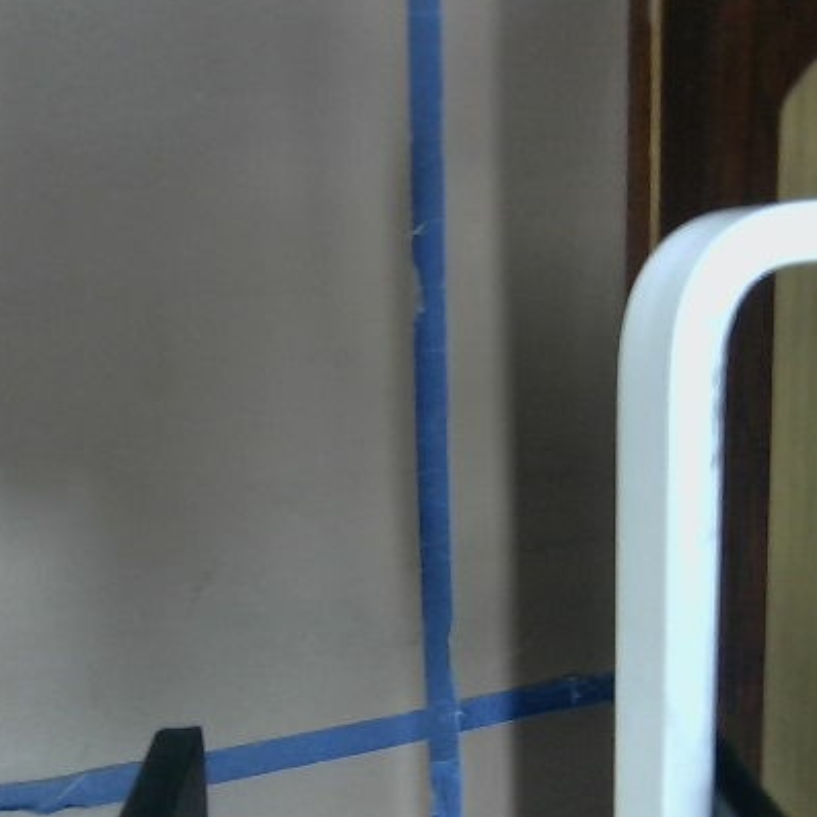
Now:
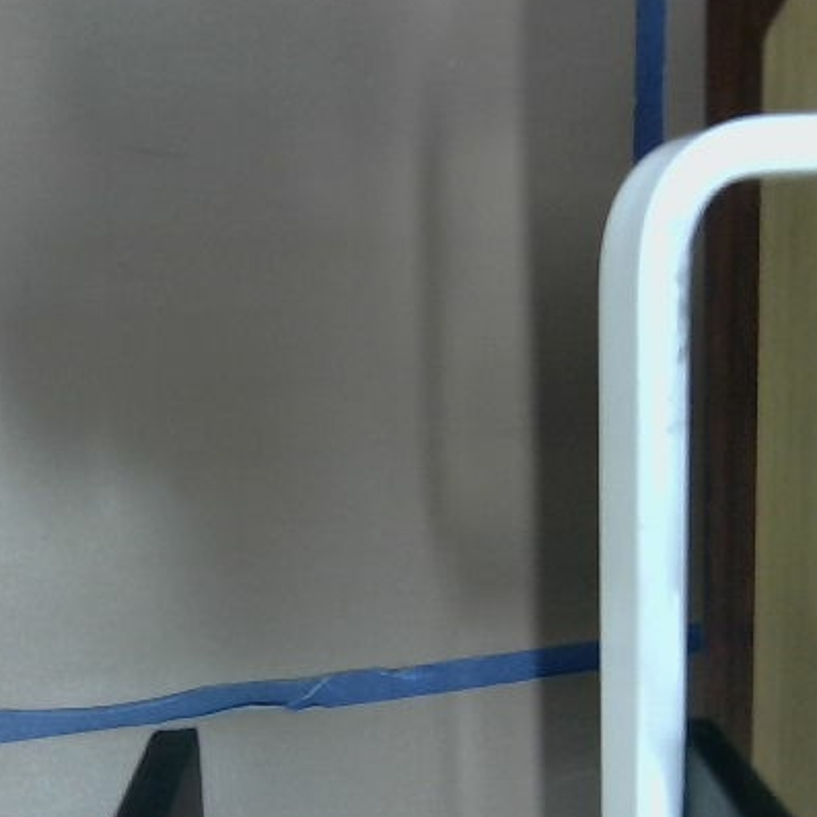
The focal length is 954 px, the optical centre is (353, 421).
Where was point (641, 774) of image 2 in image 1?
moved
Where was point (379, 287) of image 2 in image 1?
[126, 344]
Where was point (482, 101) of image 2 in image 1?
[238, 139]
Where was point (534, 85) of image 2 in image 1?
[297, 121]
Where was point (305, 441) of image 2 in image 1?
[45, 517]
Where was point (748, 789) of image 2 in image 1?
on the gripper
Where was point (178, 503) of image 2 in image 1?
out of view
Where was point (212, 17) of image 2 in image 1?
out of view
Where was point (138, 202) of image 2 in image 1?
out of view
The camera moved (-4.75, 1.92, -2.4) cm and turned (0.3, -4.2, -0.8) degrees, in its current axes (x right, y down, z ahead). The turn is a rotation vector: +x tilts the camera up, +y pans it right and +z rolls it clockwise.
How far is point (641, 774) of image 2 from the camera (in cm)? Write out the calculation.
Match in image 1: it moved, so can't triangulate
Estimated depth ≈ 13.4 cm
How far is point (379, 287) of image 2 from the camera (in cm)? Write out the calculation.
Match in image 1: (126, 344)
Lens distortion: small
Corrected for the turn = (126, 344) rotated by (-0.3, 4.2, 0.8) degrees = (200, 347)
Shift in x = 200 - 379 = -179 px
Pixels from centre = 200 - 353 = -153 px
Depth = (focal length · move right - pixels from centre · move ahead) / shift = (954 · (-4.75) - (-153) · (-2.4)) / (-179) = (-4531.5 - 367.2) / (-179) = -4898.7 / (-179) = 27.4 cm
